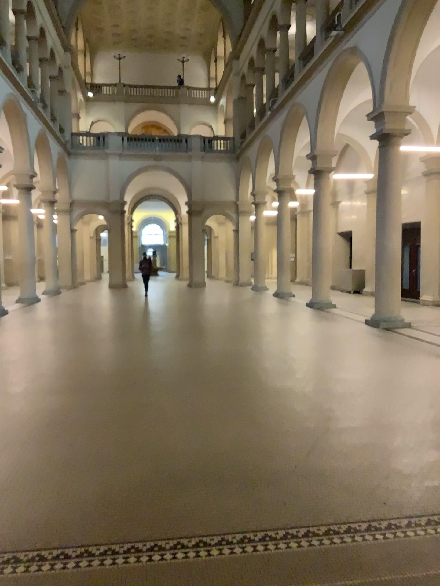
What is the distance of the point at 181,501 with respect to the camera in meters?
3.10

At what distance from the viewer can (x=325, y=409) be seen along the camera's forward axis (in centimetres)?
478

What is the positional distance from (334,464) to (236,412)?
1325mm

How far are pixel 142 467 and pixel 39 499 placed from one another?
2.44 feet

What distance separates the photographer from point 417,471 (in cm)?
350

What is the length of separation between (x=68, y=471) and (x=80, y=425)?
911mm

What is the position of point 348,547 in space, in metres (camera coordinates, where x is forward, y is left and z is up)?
(2.62, -0.69, -1.39)

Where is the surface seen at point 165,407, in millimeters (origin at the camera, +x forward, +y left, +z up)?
(4883, 538, -1204)

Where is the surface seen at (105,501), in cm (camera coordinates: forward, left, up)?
(310, 72, -136)

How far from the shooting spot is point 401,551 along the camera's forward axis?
257 centimetres

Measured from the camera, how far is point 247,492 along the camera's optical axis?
321cm

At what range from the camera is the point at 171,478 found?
3.41 metres

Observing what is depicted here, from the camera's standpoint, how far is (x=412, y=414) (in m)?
4.62

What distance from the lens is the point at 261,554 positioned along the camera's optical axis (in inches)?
101

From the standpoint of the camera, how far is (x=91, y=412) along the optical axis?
476 centimetres
